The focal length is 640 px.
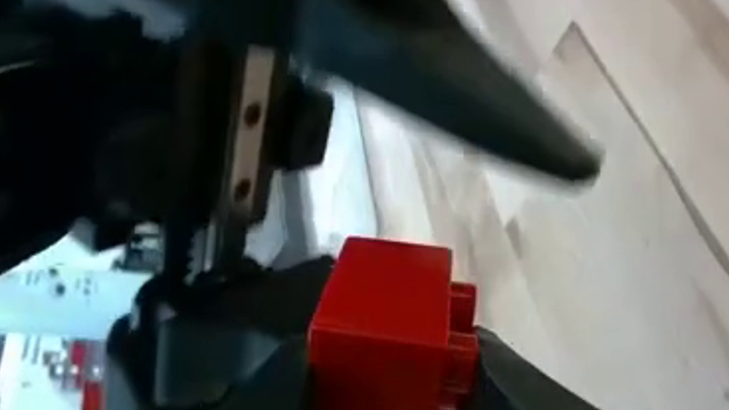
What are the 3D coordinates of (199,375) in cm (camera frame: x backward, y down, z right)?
(-15.5, 4.2, -4.1)

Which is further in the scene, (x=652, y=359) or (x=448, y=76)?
(x=652, y=359)

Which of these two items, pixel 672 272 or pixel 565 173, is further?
pixel 672 272

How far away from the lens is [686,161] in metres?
0.218

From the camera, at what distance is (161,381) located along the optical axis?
0.156m

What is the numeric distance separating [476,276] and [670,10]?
0.151 metres

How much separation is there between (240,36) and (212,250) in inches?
2.63

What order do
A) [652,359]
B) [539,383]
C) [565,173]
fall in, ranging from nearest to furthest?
[539,383], [565,173], [652,359]

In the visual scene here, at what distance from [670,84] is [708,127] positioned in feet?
0.079

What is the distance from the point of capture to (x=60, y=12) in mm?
144

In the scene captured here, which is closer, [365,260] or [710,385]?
[365,260]

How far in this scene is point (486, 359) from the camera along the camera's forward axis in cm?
9.3

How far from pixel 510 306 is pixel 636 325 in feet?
0.256

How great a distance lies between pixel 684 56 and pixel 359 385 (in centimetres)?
18.8

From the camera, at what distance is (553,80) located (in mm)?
291

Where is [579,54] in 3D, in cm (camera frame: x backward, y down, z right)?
(-27.6, -6.2, 8.9)

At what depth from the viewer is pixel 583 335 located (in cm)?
25.1

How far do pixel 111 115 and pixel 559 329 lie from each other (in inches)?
7.65

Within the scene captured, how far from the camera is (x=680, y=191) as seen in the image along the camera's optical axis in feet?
0.714

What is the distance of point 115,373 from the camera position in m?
0.170

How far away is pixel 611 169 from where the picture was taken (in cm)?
25.0

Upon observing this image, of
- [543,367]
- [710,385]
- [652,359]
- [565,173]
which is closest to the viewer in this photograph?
[565,173]

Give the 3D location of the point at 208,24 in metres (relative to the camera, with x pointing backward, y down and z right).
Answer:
(-0.119, -0.033, -0.029)
